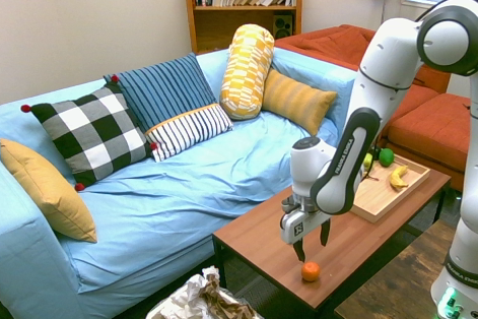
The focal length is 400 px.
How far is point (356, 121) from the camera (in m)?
0.786
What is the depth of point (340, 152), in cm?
82.0
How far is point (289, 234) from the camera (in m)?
1.002
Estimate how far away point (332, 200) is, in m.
0.860
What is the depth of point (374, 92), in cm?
77.8
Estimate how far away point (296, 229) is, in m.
1.016
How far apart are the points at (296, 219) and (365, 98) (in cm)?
36.1
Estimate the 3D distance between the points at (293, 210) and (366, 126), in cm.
31.6
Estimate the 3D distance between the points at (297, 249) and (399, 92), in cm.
50.4
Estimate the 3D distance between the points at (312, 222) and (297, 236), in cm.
5.5
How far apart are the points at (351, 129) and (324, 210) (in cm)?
19.5
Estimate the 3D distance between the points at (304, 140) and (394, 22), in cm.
33.5
